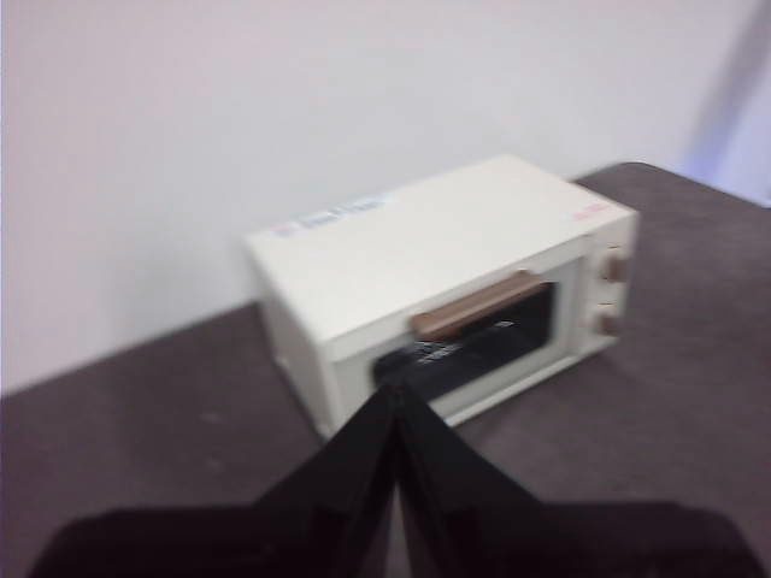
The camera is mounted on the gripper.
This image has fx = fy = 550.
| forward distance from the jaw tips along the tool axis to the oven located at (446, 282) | 360mm |
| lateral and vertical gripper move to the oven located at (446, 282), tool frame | Right: 46mm / down: 95mm |
